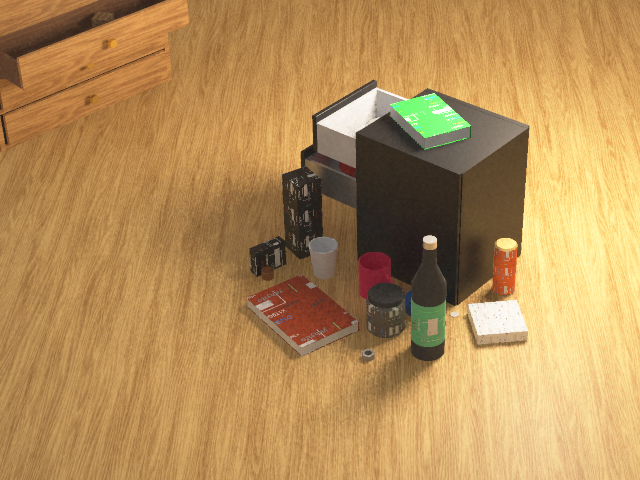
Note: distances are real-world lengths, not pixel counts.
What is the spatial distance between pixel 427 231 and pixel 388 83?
1.064 metres

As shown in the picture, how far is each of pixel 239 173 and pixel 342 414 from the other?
3.332ft

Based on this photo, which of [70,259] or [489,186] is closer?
[489,186]

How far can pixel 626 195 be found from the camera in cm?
361.1

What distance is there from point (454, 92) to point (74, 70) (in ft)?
3.623

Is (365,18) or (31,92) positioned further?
(365,18)

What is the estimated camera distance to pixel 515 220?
331.4 centimetres

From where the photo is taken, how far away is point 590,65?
421.2cm

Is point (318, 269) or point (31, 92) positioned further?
point (31, 92)

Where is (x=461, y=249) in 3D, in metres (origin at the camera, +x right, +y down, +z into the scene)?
(0.322, 0.022, 3.159)

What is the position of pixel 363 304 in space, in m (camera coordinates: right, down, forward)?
(0.102, 0.151, 3.256)

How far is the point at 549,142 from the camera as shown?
3843 millimetres

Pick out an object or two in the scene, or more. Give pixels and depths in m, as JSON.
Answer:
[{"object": "box", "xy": [268, 255], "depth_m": 3.346}]

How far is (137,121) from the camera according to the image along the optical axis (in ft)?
13.134

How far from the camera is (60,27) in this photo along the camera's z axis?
3906 mm

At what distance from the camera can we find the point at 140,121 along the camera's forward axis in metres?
4.003

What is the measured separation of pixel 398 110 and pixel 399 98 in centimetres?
19.1

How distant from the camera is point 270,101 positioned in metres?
4.080
